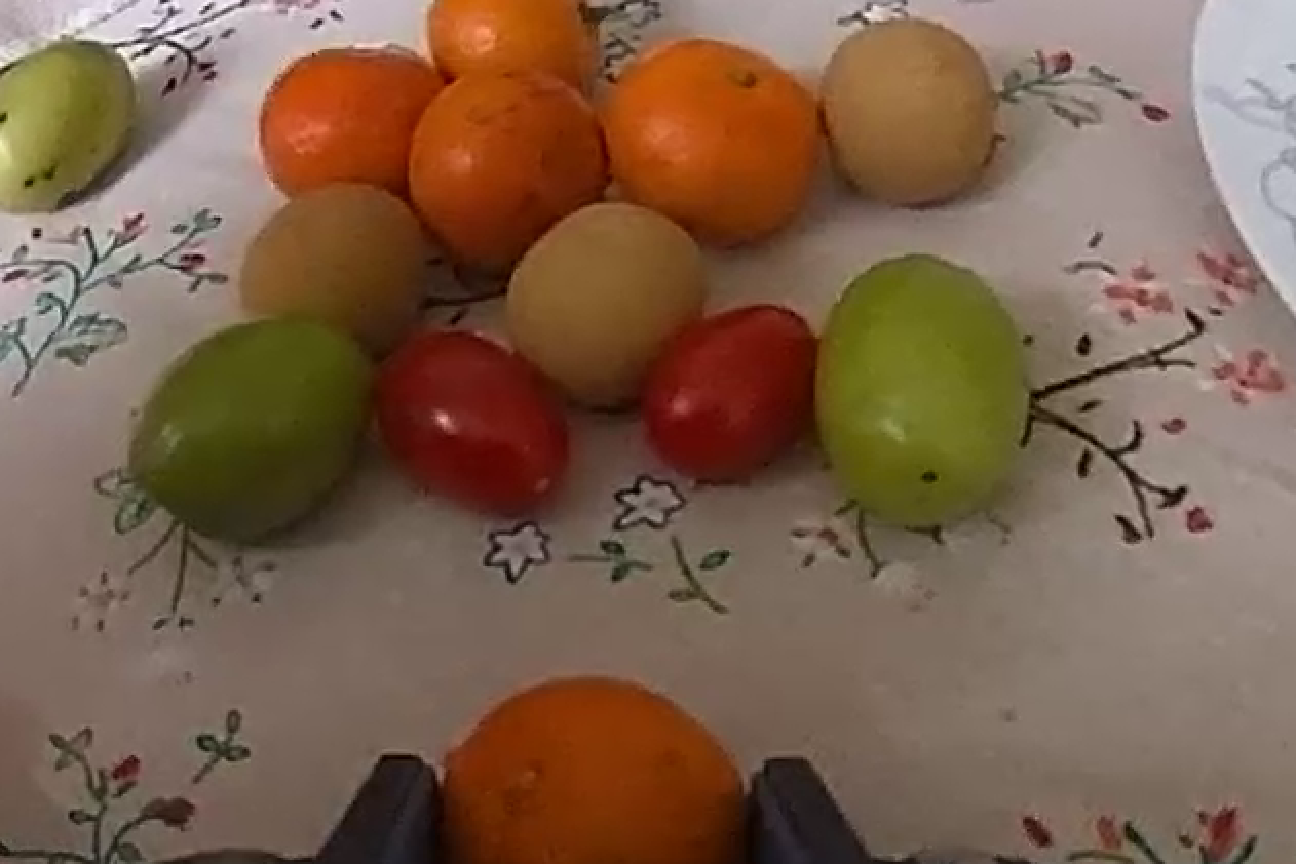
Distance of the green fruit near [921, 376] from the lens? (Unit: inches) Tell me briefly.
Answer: Seen from the camera, the green fruit near [921, 376] lies at a depth of 7.2 in.
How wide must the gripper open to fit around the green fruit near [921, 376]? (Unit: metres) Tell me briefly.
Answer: The green fruit near [921, 376] is roughly 0.026 m across.
